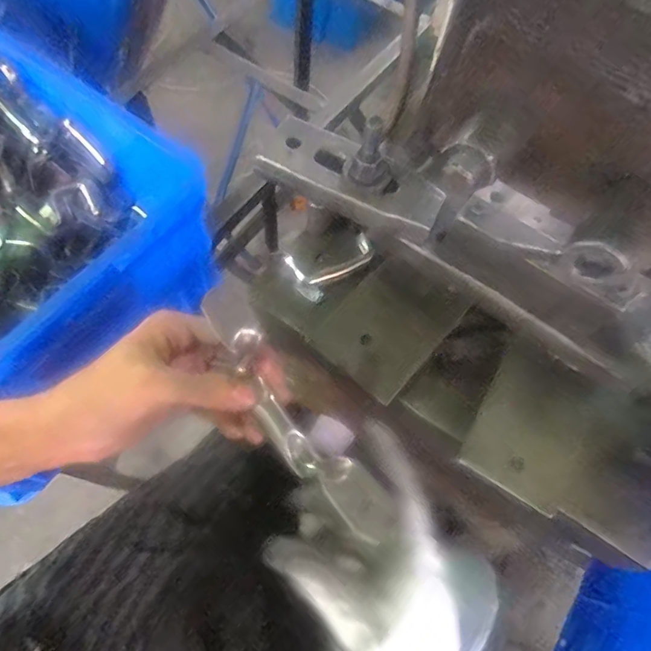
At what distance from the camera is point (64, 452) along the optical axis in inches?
9.36

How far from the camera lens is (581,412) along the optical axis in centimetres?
35.7

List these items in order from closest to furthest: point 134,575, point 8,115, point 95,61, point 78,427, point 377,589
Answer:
point 377,589 < point 78,427 < point 134,575 < point 8,115 < point 95,61

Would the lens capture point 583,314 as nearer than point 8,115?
Yes

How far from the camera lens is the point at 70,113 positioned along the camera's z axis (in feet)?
1.673

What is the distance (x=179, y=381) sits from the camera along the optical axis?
0.759 feet

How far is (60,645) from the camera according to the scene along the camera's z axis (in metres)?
0.326

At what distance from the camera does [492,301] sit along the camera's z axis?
0.374 meters

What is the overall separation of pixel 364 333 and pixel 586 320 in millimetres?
171

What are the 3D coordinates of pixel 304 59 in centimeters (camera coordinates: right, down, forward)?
(-4.9, -62.0, 107.8)

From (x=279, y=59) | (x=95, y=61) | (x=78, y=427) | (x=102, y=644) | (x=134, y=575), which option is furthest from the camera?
(x=279, y=59)

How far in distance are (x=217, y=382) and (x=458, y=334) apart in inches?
8.53

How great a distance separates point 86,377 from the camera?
0.764ft

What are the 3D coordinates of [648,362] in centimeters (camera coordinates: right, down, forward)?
(23.4, 2.7, 33.6)

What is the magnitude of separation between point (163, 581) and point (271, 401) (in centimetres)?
24.2

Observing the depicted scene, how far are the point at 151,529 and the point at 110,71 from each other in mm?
717

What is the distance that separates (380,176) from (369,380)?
0.529 ft

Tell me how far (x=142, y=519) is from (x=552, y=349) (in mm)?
402

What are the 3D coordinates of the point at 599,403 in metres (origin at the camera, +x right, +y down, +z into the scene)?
(0.210, 0.059, 0.353)

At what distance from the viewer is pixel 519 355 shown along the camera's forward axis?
369 mm

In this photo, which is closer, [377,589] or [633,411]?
[377,589]

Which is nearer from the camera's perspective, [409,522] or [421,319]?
[409,522]

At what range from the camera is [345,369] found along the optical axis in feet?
1.165
